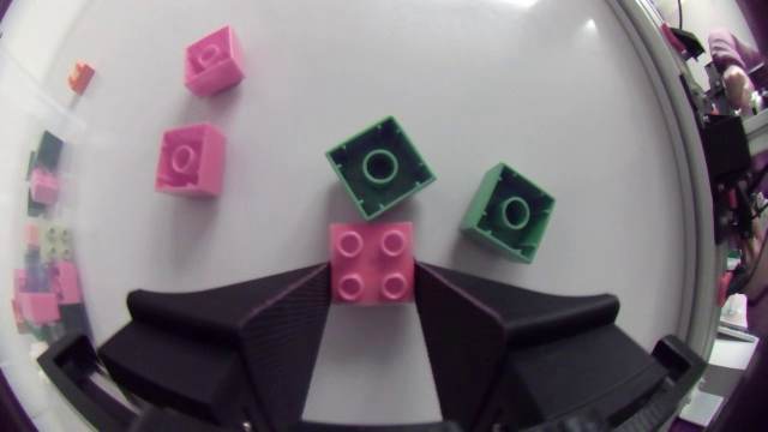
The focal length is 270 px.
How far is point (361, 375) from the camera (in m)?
0.11
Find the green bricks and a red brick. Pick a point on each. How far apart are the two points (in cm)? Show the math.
Green bricks: at (381, 169), depth ≈ 11.2 cm
Red brick: at (373, 262), depth ≈ 9.9 cm
Offset across the image ≈ 3.6 cm
Depth offset = 11.2 − 9.9 = 1.3 cm
Straight-line distance = √(offset across the image² + depth offset²) = √(3.6² + 1.3²) = 3.8 cm
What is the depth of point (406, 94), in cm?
13.2
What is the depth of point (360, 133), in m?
0.10
